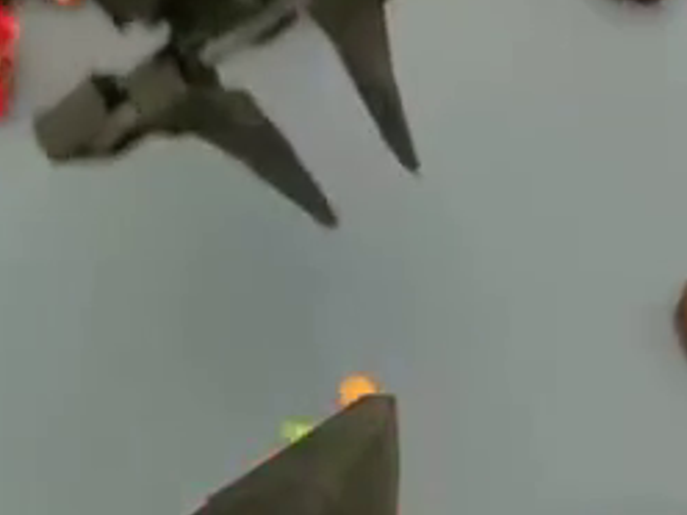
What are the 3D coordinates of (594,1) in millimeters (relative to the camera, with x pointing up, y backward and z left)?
(167, -565, -163)

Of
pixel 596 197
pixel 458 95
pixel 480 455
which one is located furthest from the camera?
pixel 458 95

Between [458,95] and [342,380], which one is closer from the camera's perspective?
[342,380]

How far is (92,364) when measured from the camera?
0.44m

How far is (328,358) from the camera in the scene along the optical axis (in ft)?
1.40

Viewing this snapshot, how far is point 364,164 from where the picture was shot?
499mm

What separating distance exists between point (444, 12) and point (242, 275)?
9.02 inches

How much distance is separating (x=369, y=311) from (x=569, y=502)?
134 millimetres

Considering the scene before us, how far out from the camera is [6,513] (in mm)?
401

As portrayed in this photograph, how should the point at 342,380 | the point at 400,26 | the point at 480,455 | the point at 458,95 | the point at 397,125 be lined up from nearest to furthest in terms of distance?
the point at 397,125, the point at 480,455, the point at 342,380, the point at 458,95, the point at 400,26

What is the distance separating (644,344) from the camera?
40.8cm

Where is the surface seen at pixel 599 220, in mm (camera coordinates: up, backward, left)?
(20, -457, -135)

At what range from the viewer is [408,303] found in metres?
0.44

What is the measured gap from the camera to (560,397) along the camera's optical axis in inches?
15.64

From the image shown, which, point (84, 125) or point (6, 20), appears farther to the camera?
point (6, 20)

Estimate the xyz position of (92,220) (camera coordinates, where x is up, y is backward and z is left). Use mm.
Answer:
(19, -497, 128)

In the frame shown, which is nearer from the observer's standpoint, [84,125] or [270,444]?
[84,125]

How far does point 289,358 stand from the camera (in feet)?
1.41

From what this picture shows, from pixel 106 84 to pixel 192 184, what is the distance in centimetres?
15.0

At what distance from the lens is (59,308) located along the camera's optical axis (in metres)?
0.46

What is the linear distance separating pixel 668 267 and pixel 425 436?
15.2 centimetres

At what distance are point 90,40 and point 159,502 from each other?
0.32 metres

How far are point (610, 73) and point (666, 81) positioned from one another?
0.110 ft
